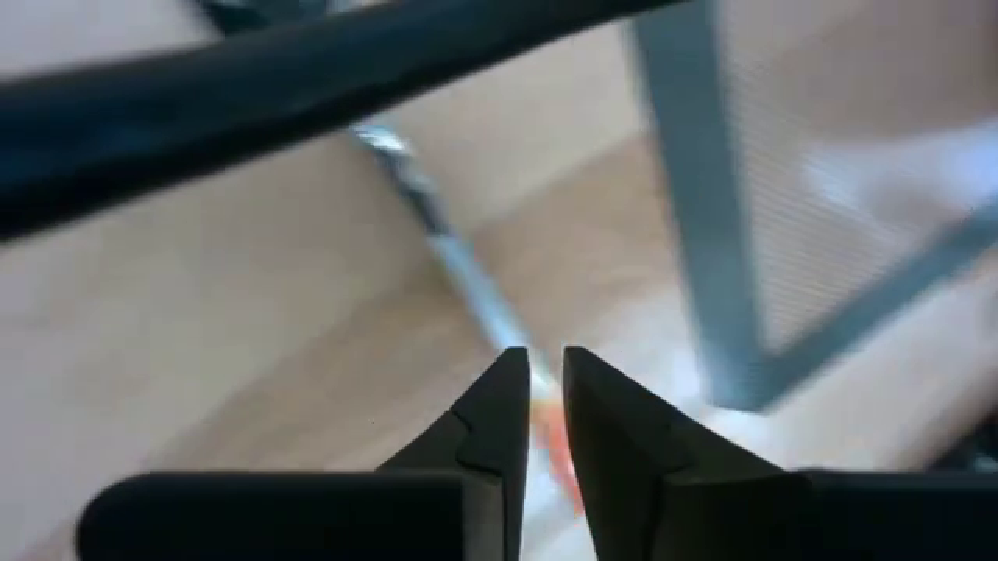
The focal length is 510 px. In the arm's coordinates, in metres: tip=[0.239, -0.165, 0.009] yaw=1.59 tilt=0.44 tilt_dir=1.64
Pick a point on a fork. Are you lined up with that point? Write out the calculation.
Fork: pixel (451, 259)
Spot straight below the gripper: (511, 340)
Offset right in the picture ≈ -0.016 m
Offset up in the picture ≈ 0.023 m
Picture right, in the arm's axes = (cos(yaw), sin(yaw)) = (cos(1.59), sin(1.59)) = (-0.019, 1.000)
Picture up, in the arm's axes = (-sin(yaw), cos(yaw)) = (-1.000, -0.019)
Move = offset right · picture right + offset up · picture up = -0.016 · (-0.019, 1.000) + 0.023 · (-1.000, -0.019) = (-0.023, -0.016) m
New position = tip + move = (0.239, -0.165) + (-0.023, -0.016) = (0.216, -0.181) m
Length of the move = √((-0.023)² + (-0.016)²) = 0.028 m
Lined up (within 0.02 m)? 0.028 ≥ 0.02, so no
